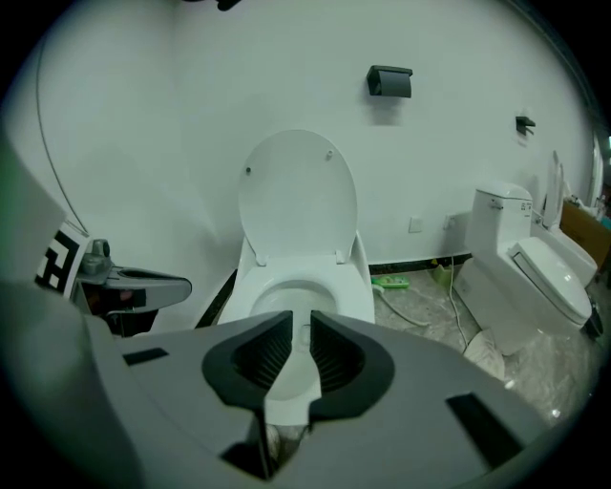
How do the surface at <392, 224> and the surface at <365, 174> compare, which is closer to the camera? The surface at <365, 174>
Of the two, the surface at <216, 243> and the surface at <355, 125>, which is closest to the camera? The surface at <355, 125>
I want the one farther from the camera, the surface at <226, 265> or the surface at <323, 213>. The surface at <226, 265>
